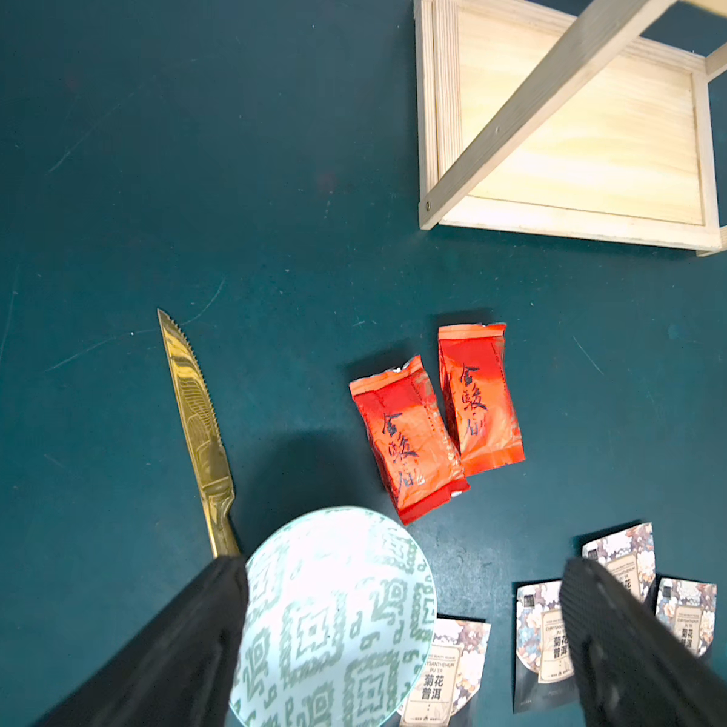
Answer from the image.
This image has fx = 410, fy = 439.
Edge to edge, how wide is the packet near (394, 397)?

5.0 cm

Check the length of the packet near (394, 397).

9.4 cm

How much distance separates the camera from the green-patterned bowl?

26.5 cm

